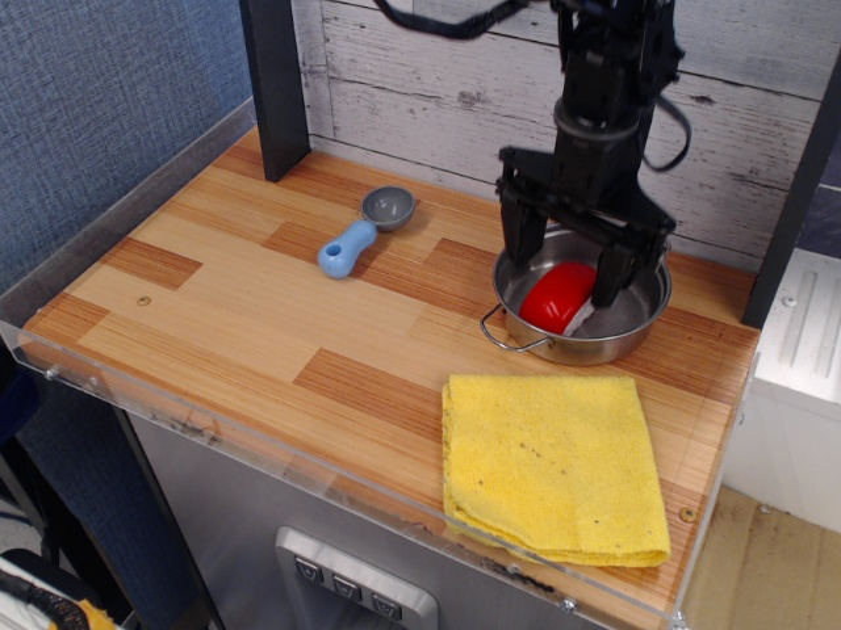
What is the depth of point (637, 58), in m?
0.339
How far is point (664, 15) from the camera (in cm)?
33.1
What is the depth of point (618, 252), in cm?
40.4
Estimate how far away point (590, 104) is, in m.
0.366
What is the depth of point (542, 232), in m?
0.471
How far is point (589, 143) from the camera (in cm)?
38.0
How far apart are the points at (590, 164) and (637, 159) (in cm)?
4.4
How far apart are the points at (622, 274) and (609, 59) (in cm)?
11.3
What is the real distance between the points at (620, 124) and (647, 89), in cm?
2.1
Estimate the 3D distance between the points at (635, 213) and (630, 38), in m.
0.084
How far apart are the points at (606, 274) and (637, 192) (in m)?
0.045
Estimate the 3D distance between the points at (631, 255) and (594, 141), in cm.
6.5
